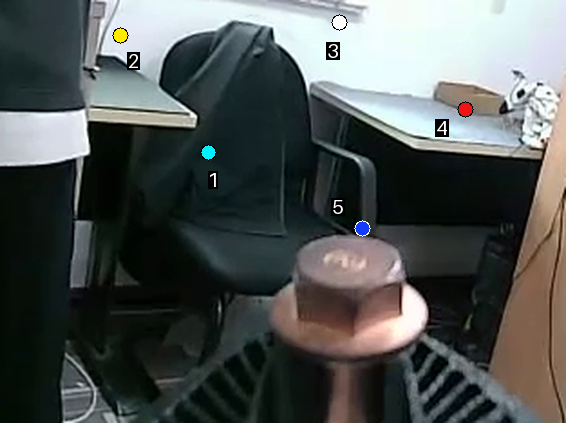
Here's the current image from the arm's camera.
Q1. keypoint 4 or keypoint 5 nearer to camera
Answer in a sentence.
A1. From the camera's viewpoint, the closer of keypoint 4 and keypoint 5 is keypoint 5.

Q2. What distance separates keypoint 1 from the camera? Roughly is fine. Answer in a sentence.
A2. The image puts keypoint 1 at a depth of 2.1 meters.

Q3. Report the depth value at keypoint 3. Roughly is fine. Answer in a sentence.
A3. Along the camera's viewing axis, keypoint 3 is 2.6 meters out.

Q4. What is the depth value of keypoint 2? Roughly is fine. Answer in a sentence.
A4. Keypoint 2 sits 2.2 meters from the camera.

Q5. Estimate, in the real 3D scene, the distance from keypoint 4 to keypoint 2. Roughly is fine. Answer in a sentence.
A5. The vector from keypoint 4 to keypoint 2 has a length of 1.2 meters.

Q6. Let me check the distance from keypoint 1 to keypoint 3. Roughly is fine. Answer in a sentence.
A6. distance from keypoint 1 to keypoint 3 is roughly 0.7 meters

